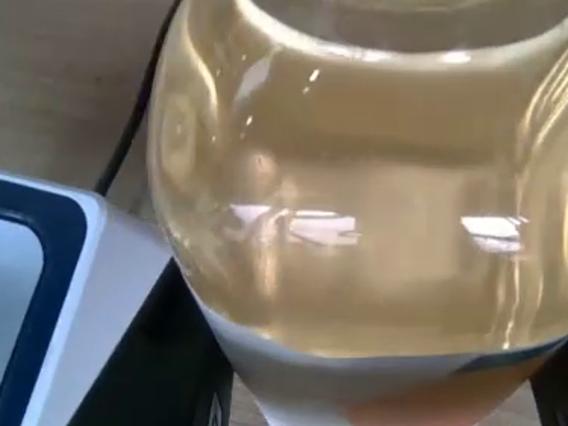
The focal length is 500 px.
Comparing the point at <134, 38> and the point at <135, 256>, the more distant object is the point at <134, 38>.
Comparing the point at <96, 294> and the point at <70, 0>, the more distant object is the point at <70, 0>.
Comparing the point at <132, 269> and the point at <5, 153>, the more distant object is the point at <5, 153>.
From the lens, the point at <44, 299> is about 14.4 cm away.
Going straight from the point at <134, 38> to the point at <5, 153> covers 8.9 cm.
